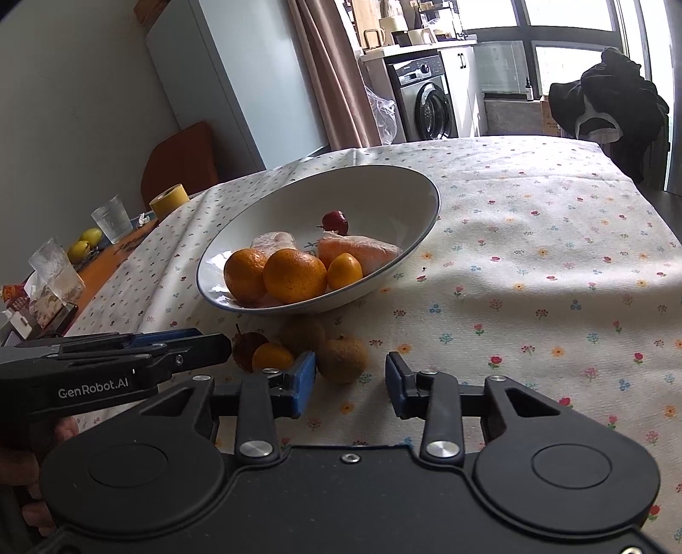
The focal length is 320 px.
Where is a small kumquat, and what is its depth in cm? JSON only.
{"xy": [344, 271], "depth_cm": 20.0}
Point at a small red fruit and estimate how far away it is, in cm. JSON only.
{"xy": [335, 222], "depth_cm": 26.4}
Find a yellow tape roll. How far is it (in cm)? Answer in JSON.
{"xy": [170, 200], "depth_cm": 53.1}
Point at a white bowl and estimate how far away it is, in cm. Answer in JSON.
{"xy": [383, 187], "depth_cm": 28.6}
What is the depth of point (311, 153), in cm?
115.2
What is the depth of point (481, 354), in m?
0.157
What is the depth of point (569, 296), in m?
0.157
